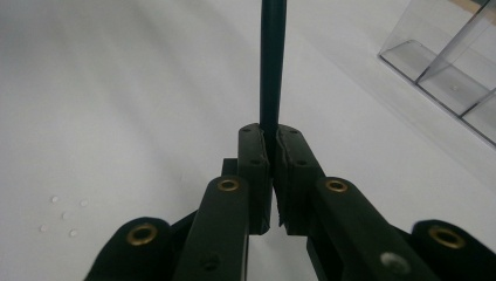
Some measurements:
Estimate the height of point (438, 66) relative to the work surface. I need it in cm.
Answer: roughly 2.6 centimeters
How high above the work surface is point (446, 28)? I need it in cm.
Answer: roughly 4.3 centimeters
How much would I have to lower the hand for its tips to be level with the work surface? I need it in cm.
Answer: roughly 4.1 centimeters
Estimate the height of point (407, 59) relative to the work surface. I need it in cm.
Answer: roughly 1.6 centimeters
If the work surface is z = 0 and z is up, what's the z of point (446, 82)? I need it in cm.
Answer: roughly 1.9 centimeters
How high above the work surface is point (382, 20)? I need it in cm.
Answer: roughly 0.0 centimeters
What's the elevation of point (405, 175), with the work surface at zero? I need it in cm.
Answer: roughly 0.0 centimeters
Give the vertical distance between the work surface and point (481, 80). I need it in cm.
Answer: roughly 3.4 centimeters
